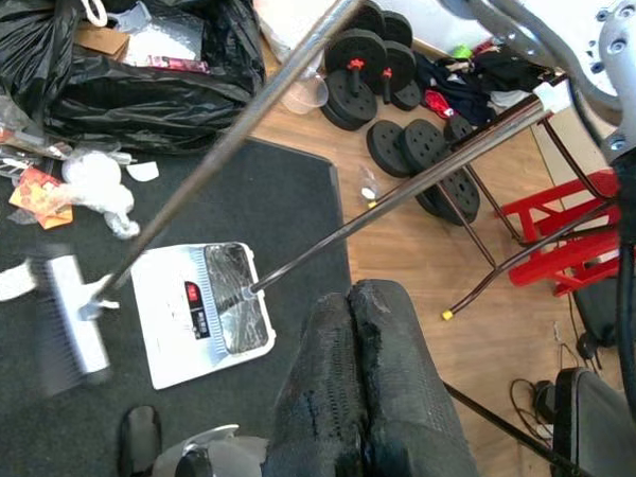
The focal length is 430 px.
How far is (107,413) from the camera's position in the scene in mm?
693

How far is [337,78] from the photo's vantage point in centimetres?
124.5

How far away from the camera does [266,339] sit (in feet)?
2.741

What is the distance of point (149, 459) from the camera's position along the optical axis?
26.90 inches

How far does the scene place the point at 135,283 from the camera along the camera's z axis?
2.541 feet

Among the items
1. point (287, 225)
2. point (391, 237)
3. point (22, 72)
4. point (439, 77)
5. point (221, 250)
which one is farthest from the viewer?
point (439, 77)

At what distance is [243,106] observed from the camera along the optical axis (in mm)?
870

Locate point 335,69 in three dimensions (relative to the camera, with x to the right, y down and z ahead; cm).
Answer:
(5.4, -50.8, 127.3)

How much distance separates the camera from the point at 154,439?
0.702 m

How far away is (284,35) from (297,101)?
182mm

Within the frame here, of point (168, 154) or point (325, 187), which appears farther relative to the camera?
point (325, 187)

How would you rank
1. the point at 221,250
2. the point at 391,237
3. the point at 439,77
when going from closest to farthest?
1. the point at 221,250
2. the point at 391,237
3. the point at 439,77

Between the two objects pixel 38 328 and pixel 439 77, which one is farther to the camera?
pixel 439 77

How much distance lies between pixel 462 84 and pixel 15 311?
62.05 inches

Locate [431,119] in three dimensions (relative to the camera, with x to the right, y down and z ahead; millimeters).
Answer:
(425, -444, 1568)

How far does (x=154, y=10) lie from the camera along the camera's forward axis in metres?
0.833

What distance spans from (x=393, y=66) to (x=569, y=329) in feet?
3.997

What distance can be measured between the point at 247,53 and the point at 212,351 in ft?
1.949

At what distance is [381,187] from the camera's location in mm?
1282

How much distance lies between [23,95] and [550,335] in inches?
66.60

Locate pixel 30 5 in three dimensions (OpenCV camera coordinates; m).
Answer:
(-0.426, -0.345, 0.640)

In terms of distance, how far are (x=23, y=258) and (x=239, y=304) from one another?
1.171 feet
